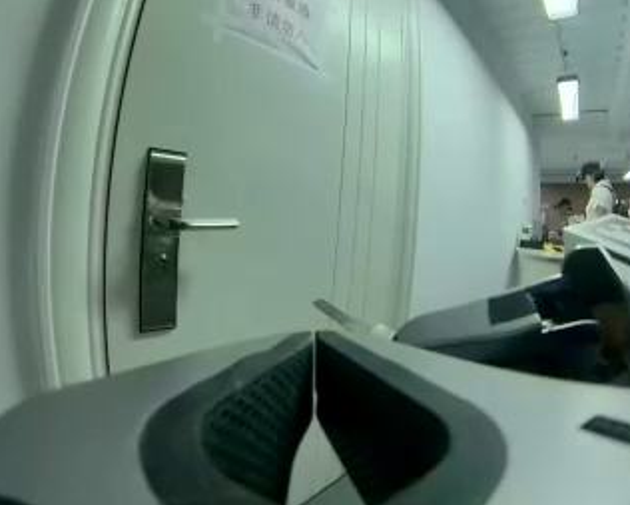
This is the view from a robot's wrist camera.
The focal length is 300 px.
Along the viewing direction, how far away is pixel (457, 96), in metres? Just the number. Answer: 1.319
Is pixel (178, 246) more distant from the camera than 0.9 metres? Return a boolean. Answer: False
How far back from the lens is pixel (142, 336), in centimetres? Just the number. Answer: 50.2
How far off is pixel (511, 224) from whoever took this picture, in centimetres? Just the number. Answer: 243.3
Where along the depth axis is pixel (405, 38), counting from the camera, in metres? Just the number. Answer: 0.906
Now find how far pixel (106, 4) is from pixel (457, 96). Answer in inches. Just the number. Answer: 60.2
